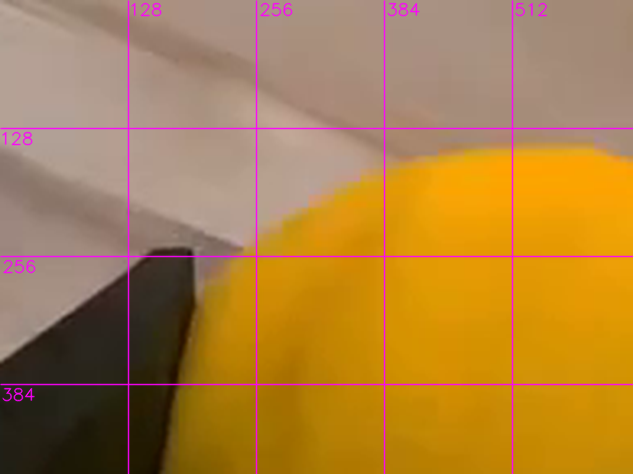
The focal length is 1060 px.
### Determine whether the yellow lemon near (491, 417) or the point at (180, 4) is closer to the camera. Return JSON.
{"estimate": "yellow lemon near (491, 417)"}

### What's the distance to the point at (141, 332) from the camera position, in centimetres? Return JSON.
{"estimate_cm": 8.7}

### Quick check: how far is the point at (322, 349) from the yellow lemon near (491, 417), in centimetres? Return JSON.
{"estimate_cm": 1.4}

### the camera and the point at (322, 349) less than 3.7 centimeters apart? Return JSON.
{"estimate": false}

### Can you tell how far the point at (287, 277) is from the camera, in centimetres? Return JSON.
{"estimate_cm": 8.6}

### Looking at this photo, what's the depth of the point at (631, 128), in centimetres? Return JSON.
{"estimate_cm": 16.3}

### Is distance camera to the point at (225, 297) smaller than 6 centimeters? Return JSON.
{"estimate": false}

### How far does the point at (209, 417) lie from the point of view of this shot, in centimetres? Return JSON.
{"estimate_cm": 8.4}

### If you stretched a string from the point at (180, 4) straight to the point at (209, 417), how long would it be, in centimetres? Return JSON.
{"estimate_cm": 12.0}

